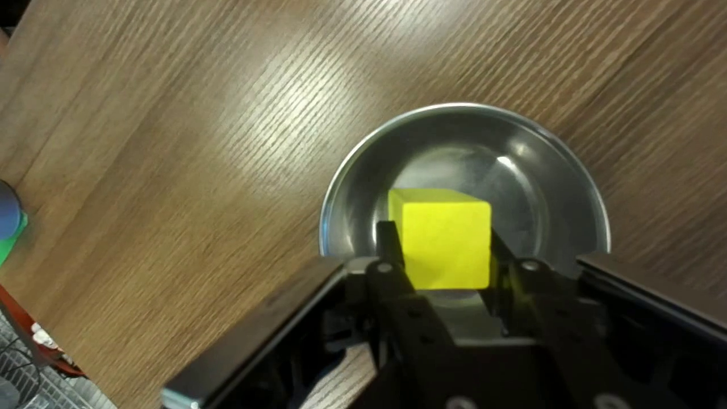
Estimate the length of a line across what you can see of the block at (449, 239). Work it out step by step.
Actual size ≈ 3.3 cm
Opposite edges: (400, 239), (491, 239)
Size in pixels = 491 - 400 = 91 px
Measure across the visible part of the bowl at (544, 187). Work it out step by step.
Actual size ≈ 11.4 cm
Opposite edges: (334, 175), (598, 191)
Size in pixels = √((598 - 334)² + (191 - 175)²) = 264 px
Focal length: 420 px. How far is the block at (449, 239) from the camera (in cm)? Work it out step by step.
Distance from the camera = focal length × actual size / size in pixels = 420 × 3.3 / 91 = 15.2 cm
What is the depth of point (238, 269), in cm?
26.0
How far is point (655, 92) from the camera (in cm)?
20.3
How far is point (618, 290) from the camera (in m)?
0.12
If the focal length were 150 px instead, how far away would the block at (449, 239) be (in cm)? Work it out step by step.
Distance from the camera = focal length × actual size / size in pixels = 150 × 3.3 / 91 = 5.4 cm
